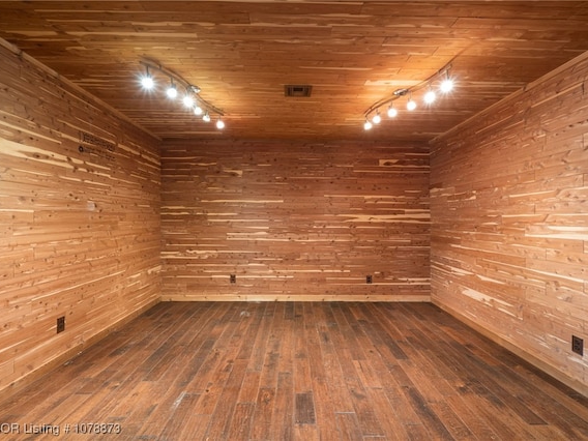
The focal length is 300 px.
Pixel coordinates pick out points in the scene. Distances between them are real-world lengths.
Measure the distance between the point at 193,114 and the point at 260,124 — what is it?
36.7 inches

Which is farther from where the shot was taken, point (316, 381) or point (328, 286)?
point (328, 286)

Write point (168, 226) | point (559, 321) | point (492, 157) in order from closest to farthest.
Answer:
point (559, 321) < point (492, 157) < point (168, 226)

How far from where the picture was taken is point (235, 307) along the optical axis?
4.80 meters

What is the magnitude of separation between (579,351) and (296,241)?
3.66 m

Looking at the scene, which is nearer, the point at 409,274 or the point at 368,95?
the point at 368,95

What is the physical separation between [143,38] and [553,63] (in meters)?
3.40

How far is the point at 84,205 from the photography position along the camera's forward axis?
3271mm

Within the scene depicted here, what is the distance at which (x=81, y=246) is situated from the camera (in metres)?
3.21

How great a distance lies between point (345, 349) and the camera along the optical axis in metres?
3.26

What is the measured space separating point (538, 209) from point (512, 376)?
1.58m

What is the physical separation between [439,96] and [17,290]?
14.6 feet

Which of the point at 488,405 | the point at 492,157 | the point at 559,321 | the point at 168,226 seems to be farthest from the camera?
the point at 168,226

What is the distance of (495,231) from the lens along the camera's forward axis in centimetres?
357

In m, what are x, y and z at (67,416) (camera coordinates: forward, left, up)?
(2.13, 1.63, -1.41)

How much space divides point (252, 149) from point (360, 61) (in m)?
2.95

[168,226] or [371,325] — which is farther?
[168,226]

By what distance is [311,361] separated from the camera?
2974 mm

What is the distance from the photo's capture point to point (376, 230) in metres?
5.28

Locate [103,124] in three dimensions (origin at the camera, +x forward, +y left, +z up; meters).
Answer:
(3.59, 2.31, 1.15)

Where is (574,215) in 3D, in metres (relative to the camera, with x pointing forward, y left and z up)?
(2.57, -2.37, 0.04)

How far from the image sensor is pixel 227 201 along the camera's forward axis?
5.23m

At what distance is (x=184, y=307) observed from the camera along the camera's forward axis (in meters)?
4.79
